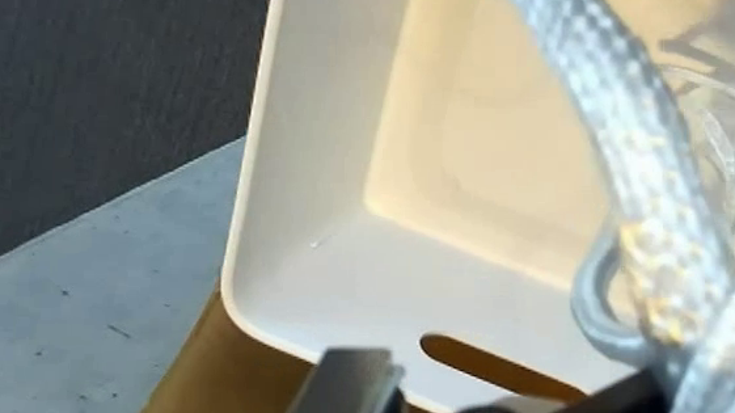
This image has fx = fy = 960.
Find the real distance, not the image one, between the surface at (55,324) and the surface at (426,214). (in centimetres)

37.4 cm.

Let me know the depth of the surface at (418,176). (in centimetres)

60.1 cm.

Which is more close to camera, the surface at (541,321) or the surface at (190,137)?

The surface at (541,321).

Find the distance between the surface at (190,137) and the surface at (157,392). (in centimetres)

98.7 cm.

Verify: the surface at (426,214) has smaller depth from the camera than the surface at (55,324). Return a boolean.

True

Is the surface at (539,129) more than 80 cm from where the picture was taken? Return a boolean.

False

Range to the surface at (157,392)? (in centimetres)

57.6 cm.

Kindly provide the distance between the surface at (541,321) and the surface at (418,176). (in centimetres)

11.9 cm.

